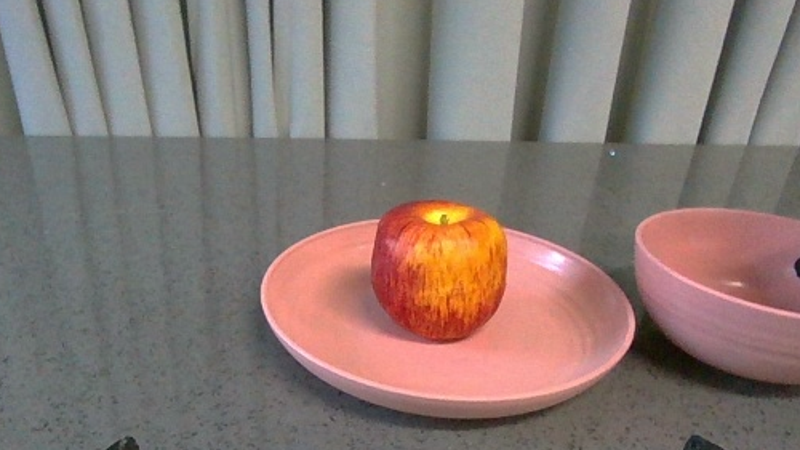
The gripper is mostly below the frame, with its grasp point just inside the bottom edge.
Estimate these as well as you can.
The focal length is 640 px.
Prompt: Is the deep pink bowl at x=728, y=311 beyond where the jaws end up after a 10in advance along their pointing direction? Reply YES or NO.
Response: NO

Prompt: How far forward of the tool tip is the wide pink plate at x=552, y=353, along the tool axis? Measure in inches. Tell me briefly.
Response: Around 7.8in to go.

Prompt: lateral offset of the deep pink bowl at x=728, y=311 from the gripper fingers? Measure in inches. Tell me briefly.
Response: Around 6.4in to the right.

